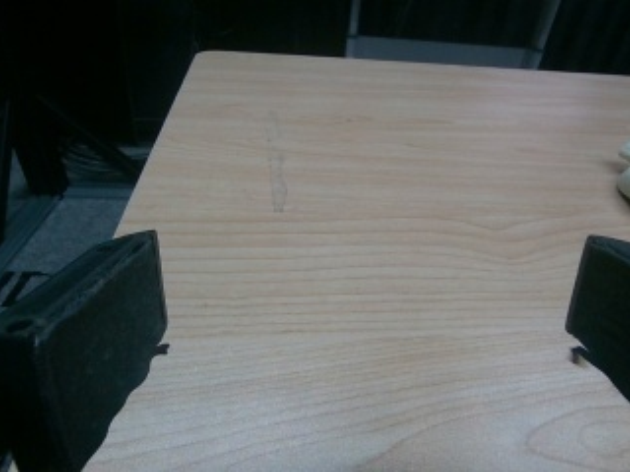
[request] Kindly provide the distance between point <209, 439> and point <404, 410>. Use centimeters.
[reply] about 6.4 centimeters
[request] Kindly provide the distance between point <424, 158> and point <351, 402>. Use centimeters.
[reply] about 20.8 centimeters
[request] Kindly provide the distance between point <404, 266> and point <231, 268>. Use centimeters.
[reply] about 8.2 centimeters
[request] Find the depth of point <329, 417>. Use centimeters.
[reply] about 14.0 centimeters
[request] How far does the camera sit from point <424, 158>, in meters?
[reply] about 0.307 meters
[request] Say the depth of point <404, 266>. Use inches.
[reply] about 8.1 inches
